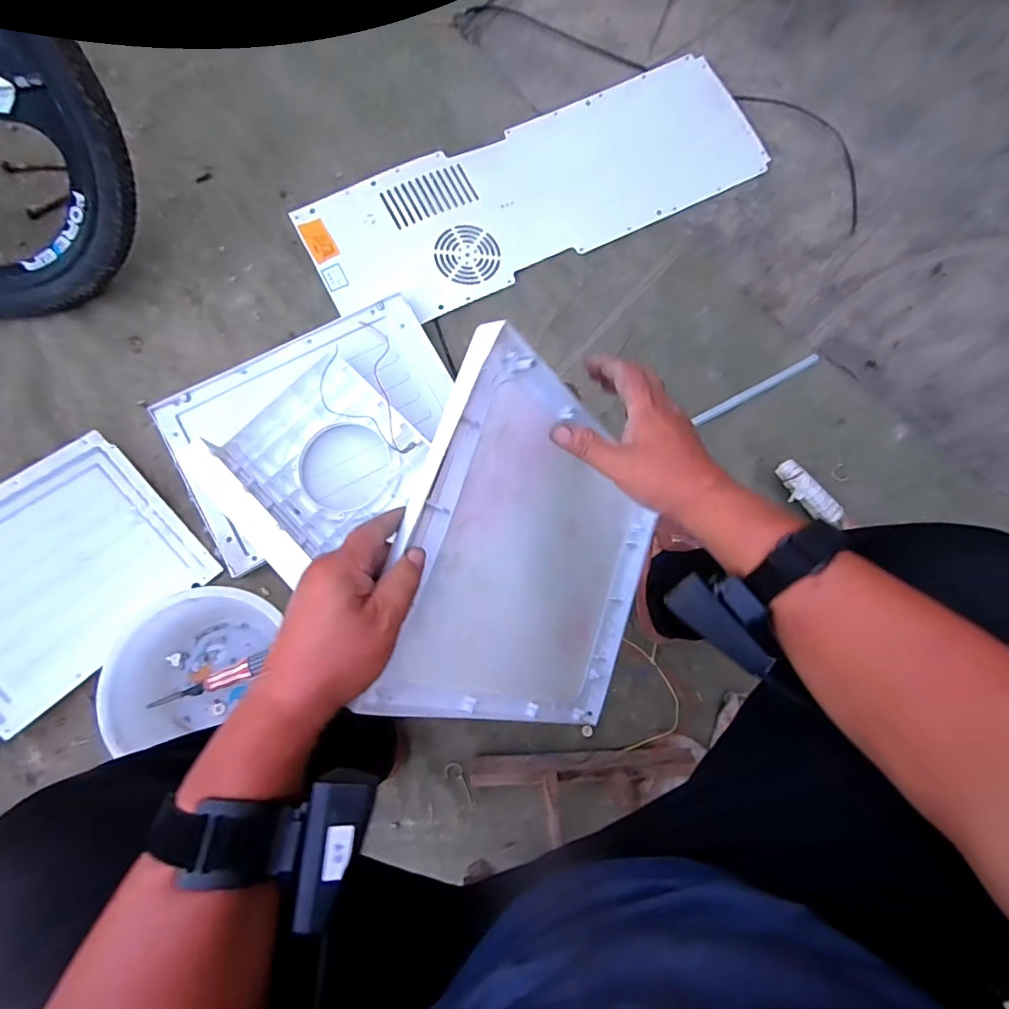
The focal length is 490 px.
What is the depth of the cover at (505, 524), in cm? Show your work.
Endpoints: (505, 320), (392, 716)
Physical size: about 40.5 cm
Size in pixels = sqrt((505 - 392)^2 + (716 - 320)^2) = 412 px
Distance from the camera = focal length * physical size / size in pixels = 490 * 40.5 / 412 = 48.2 cm
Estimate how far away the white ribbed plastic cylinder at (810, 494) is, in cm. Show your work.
Endpoints: (778, 465), (841, 528)
Physical size: about 14.3 cm
Size in pixels = sqrt((841 - 778)^2 + (528 - 465)^2) = 89 px
Distance from the camera = focal length * physical size / size in pixels = 490 * 14.3 / 89 = 78.7 cm
